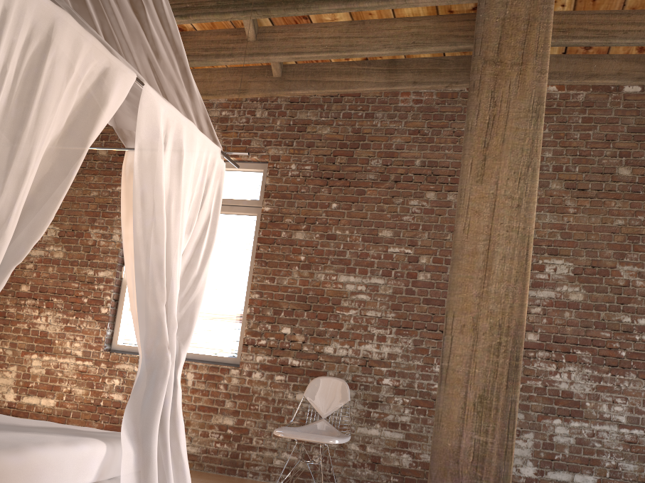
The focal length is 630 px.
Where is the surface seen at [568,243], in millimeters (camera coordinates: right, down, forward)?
(1877, 11, 4710)

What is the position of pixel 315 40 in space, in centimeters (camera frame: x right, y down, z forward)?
(-6, -152, 495)

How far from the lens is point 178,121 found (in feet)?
10.3

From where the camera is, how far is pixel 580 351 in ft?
14.8

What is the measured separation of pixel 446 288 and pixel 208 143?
2325 mm

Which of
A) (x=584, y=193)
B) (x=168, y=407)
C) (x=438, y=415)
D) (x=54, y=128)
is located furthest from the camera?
(x=584, y=193)

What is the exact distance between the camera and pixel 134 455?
300 centimetres

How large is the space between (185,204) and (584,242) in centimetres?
305

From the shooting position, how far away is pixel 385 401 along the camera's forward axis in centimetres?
481

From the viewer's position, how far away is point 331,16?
488 centimetres

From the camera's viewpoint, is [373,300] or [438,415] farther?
[373,300]

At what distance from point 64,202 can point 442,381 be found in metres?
4.84

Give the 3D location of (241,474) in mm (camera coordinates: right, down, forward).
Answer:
(-653, 1887, 4982)

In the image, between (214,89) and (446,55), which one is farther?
(214,89)

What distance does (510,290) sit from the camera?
7.24 feet

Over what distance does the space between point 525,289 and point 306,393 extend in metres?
2.93

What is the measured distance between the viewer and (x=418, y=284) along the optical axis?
195 inches

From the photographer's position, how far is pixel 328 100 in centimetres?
553

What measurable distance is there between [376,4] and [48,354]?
4.07 m

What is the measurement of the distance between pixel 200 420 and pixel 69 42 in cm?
356

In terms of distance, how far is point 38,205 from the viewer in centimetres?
232

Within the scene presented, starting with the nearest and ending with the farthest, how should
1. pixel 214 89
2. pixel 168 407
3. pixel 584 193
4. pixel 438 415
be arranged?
1. pixel 438 415
2. pixel 168 407
3. pixel 584 193
4. pixel 214 89

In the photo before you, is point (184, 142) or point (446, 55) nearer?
point (184, 142)
